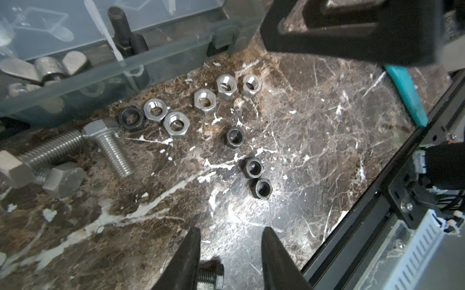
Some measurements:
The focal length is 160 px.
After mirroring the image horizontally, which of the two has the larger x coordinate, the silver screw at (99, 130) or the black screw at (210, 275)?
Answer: the silver screw
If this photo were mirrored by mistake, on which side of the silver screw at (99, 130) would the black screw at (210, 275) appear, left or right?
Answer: left
